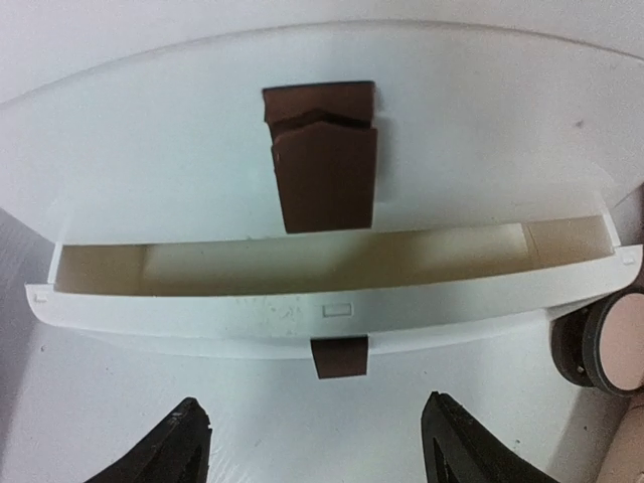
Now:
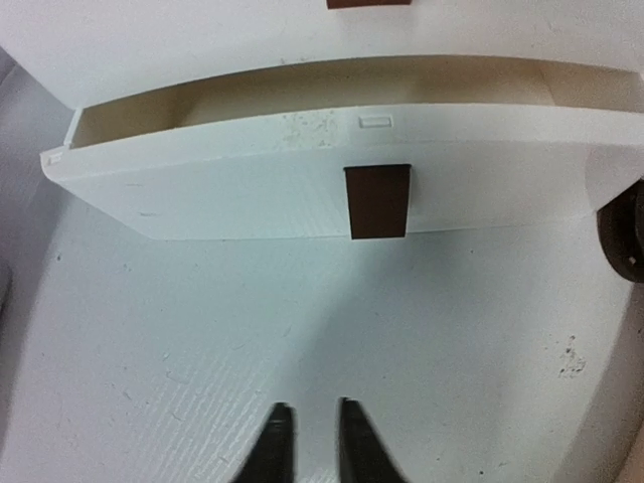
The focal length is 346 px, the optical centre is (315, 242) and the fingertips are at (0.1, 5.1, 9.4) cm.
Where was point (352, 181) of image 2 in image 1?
[317, 349]
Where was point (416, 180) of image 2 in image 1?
[373, 341]
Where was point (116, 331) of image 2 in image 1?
[101, 428]
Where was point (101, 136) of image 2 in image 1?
[83, 283]
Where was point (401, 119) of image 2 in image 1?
[361, 306]
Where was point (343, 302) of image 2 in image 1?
[307, 418]
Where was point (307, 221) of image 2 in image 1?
[277, 351]
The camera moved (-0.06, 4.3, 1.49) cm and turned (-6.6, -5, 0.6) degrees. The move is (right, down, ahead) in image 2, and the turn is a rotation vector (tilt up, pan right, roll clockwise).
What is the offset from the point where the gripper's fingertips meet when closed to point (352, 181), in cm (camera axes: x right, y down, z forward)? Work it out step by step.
Same point in image 1: (317, 349)
Lens distortion: small
Without the rotation = (317, 349) rotated by (6.6, 5, -0.6) degrees = (348, 307)
Disparity in y = 307 - 181 = 126 px
Pixels from centre = 307 - 242 = 65 px
Depth = (focal length × move down - pixels from centre × move ahead) / disparity = (346 × 4.3 - 65 × 1.49) / 126 = (1487.8 - 96.85) / 126 = 1390.95 / 126 = 11.0 cm
Right of the camera = (x - centre x) × depth / focal length = (352 - 315) × 11.0 / 346 = 1.2 cm
Down from the camera = (y - centre y) × depth / focal length = (181 - 242) × 11.0 / 346 = -1.9 cm
Offset = (right, down, depth) - fingertips = (1.2, -1.9, 11.0) - (0.1, 5.1, 9.4) = (1.1, -7.0, 1.6) cm
Is that point where the fingertips would close? no
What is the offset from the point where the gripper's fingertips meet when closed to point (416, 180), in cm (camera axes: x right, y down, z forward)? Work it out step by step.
Same point in image 1: (373, 341)
Lens distortion: small
Without the rotation = (373, 341) rotated by (6.6, 5, -0.6) degrees = (404, 300)
Disparity in y = 300 - 180 = 120 px
Pixels from centre = 300 - 242 = 58 px
Depth = (focal length × move down - pixels from centre × move ahead) / disparity = (346 × 4.3 - 58 × 1.49) / 120 = (1487.8 - 86.42) / 120 = 1401.38 / 120 = 11.7 cm
Right of the camera ≈ 3.6 cm
Down from the camera ≈ -2.2 cm
Offset = (right, down, depth) - fingertips = (3.6, -2.2, 11.7) - (0.1, 5.1, 9.4) = (3.5, -7.3, 2.3) cm
Is that point where the fingertips would close? no
